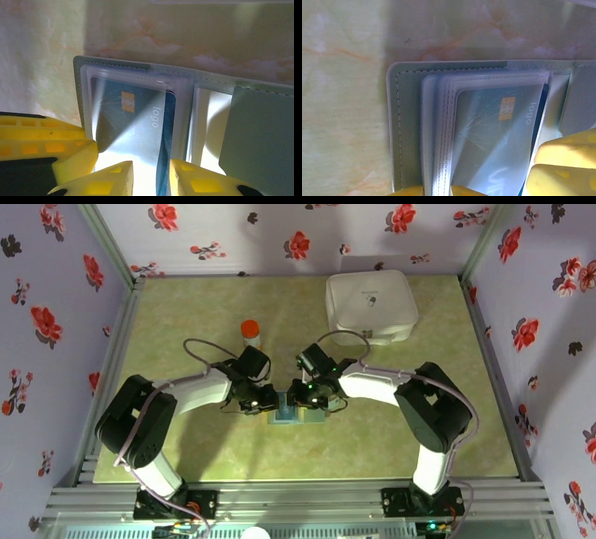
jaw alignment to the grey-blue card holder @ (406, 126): Left by 1.3 cm; up by 2.9 cm
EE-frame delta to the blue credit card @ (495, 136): Right by 2.7 cm; up by 2.1 cm; forward by 1.0 cm
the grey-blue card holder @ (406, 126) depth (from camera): 8.5 cm
